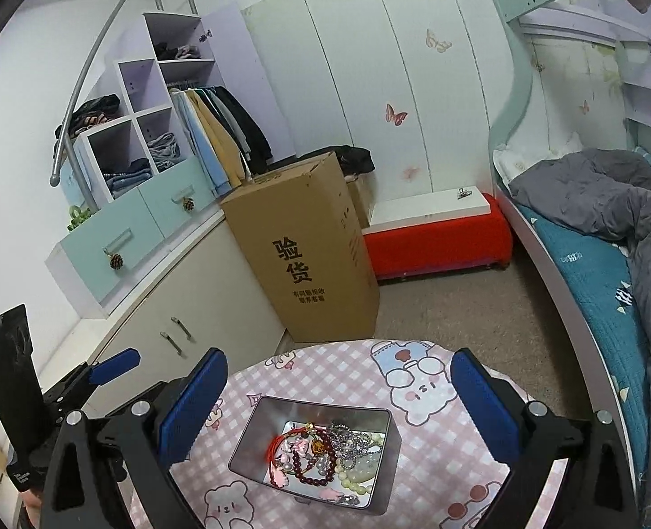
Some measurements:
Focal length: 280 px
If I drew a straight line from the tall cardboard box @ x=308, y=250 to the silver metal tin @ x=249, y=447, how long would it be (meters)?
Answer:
~0.891m
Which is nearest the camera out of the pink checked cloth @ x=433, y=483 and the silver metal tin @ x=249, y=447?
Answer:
the pink checked cloth
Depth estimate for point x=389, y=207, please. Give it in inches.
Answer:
~59.5in
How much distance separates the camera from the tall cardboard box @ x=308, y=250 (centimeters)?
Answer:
~109.0cm
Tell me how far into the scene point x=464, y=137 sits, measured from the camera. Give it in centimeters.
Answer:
~127.7cm
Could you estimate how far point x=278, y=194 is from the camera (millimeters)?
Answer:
~967mm
